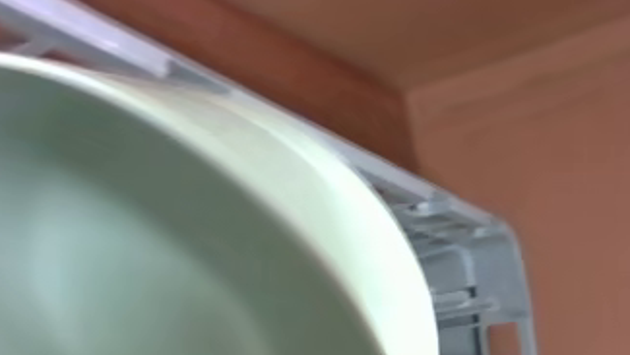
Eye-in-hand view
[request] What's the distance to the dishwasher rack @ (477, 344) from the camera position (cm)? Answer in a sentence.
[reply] The estimated depth of the dishwasher rack @ (477, 344) from the camera is 45.3 centimeters.
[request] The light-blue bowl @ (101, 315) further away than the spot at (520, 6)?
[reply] no
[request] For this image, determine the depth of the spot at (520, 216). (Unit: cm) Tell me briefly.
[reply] The depth of the spot at (520, 216) is 52.2 centimeters.
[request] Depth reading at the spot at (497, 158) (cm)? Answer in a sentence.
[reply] The photo places the spot at (497, 158) at a depth of 54.2 centimeters.
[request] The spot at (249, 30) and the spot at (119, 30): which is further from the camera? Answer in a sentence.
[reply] Between the spot at (249, 30) and the spot at (119, 30), the more distant from the lens is the spot at (249, 30).
